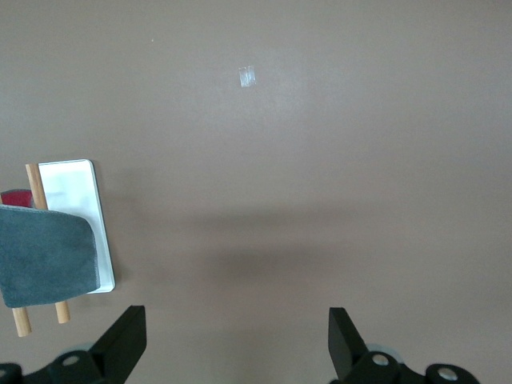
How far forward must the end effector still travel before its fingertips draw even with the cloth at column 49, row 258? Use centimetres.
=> 27.5 centimeters
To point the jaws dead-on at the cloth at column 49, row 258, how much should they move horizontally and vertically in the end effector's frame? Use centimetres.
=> Left by 29.2 centimeters, down by 5.2 centimeters
